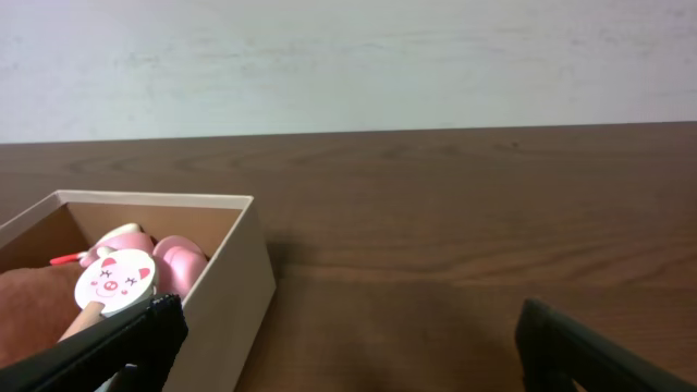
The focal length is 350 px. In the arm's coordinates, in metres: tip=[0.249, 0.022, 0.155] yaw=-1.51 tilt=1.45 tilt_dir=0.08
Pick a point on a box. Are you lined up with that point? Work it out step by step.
Box: at (57, 229)
Where the gripper would land, going straight down: below the image
Offset right in the image: about -0.256 m
Offset up in the image: about 0.172 m
Image right, in the arm's axes = (cos(yaw), sin(yaw)) = (cos(-1.51), sin(-1.51)) = (0.061, -0.998)
Image up, in the arm's axes = (-sin(yaw), cos(yaw)) = (0.998, 0.061)
Move = offset right * image right + offset up * image up = -0.256 * (0.061, -0.998) + 0.172 * (0.998, 0.061) = (0.156, 0.266) m
Goal = tip + move = (0.249, 0.022) + (0.156, 0.266) = (0.405, 0.288) m
Length of the move = sqrt(0.156^2 + 0.266^2) = 0.308 m
Lined up (within 0.02 m)? 0.308 >= 0.02, so no
